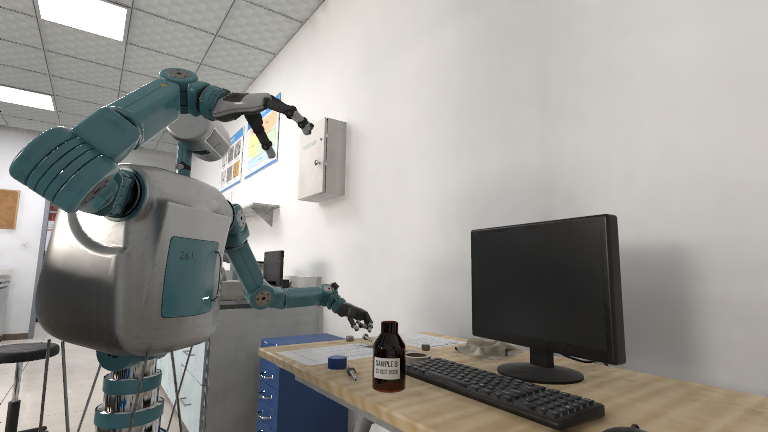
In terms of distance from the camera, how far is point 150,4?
3.055m

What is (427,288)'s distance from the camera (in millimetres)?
1793

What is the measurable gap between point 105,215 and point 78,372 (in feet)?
13.559

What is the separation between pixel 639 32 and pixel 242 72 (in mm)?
3741

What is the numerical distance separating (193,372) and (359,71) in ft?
6.590

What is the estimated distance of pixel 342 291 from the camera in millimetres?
2391

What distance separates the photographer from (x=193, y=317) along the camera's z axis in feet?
3.330

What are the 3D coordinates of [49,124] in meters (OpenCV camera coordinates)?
(-4.641, -1.270, 5.662)

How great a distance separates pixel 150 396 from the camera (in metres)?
1.003

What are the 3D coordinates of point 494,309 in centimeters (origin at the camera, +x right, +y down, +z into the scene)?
(30.1, 25.5, 111.2)

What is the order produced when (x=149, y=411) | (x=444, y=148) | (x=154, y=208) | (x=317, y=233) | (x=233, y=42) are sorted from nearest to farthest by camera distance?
(x=154, y=208) < (x=149, y=411) < (x=444, y=148) < (x=317, y=233) < (x=233, y=42)

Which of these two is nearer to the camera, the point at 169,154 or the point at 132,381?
the point at 132,381

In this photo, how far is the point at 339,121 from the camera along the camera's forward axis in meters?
2.506

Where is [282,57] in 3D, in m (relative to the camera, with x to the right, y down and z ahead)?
(-0.899, -1.404, 3.616)

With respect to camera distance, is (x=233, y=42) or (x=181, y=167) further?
(x=233, y=42)

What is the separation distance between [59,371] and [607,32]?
5073 mm

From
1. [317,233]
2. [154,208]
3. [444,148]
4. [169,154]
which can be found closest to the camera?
[154,208]

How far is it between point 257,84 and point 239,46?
572 mm

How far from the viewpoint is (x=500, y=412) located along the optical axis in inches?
28.33

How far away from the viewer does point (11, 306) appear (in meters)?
5.577

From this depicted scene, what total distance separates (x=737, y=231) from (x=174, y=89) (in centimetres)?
123.6

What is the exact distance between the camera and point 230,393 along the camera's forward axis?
2.227m
